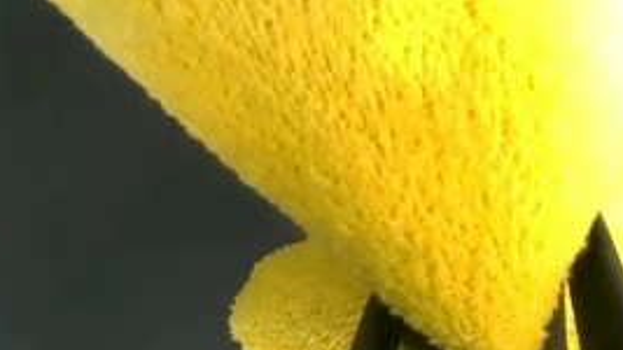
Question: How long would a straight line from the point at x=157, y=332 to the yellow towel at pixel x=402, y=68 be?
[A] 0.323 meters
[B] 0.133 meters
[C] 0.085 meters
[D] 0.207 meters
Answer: D

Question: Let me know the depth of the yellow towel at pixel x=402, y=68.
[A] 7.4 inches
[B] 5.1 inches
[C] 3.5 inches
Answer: C

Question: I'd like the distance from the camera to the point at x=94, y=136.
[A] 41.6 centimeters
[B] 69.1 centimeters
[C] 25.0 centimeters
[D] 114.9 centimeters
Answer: C

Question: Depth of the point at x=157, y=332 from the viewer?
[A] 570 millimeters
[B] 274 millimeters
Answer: B

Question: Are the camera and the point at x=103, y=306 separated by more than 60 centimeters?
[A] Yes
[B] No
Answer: B

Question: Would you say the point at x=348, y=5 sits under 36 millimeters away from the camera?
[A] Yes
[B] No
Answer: B

